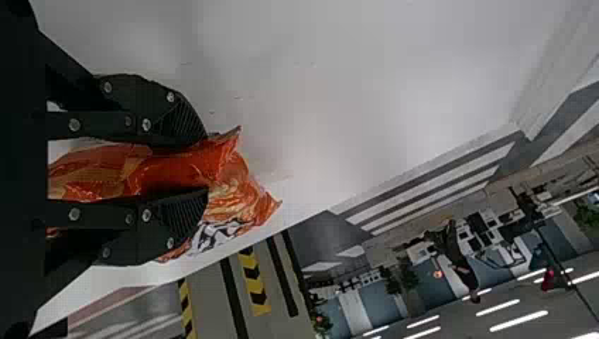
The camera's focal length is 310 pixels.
Say the depth of pixel <170, 67>.
A: 0.5 metres
B: 0.2 metres
C: 0.1 metres
D: 0.3 metres
B

Say the depth of pixel <197, 284>.
A: 9.7 metres
B: 4.9 metres
C: 2.5 metres
C

Say the depth of pixel <376, 197>.
A: 2.4 metres
B: 3.7 metres
B

Say the depth of pixel <442, 223>.
A: 7.1 metres
B: 24.8 metres
C: 13.3 metres
A

Say the depth of pixel <411, 188>.
A: 3.9 metres
B: 6.8 metres
A

Say the depth of pixel <201, 69>. [metres] Round it.
0.2 metres.

Using depth, how far is pixel <442, 223> from pixel <197, 284>?
A: 6.2 metres
B: 2.9 metres
C: 13.5 metres
D: 29.2 metres
A

Where along the depth axis is pixel <564, 236>, counting from the camera?
A: 6.2 metres
B: 12.1 metres
B

